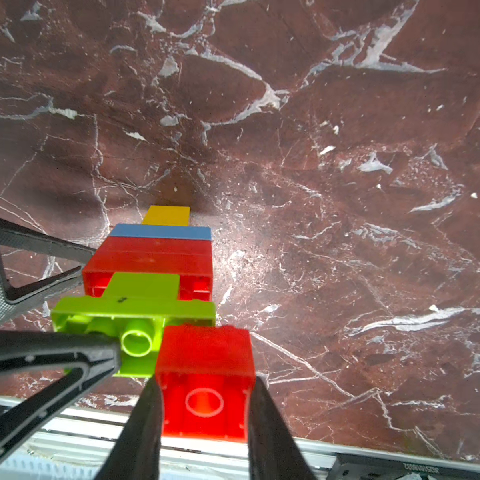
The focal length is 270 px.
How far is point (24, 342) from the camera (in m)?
0.091
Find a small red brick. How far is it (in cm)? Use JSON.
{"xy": [206, 353], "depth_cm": 9.2}
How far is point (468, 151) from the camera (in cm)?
20.0
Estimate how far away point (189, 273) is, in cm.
13.3
